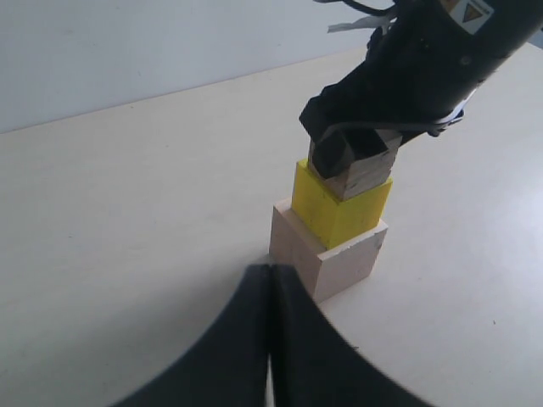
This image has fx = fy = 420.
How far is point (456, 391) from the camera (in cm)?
36.8
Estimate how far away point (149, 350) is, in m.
0.377
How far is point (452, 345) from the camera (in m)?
0.399
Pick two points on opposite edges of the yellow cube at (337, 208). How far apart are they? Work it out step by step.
True size ≈ 8.0 cm
Edges: (292, 198), (379, 218)
Size in the image = sqrt((379 - 292)^2 + (218 - 198)^2) = 89 px
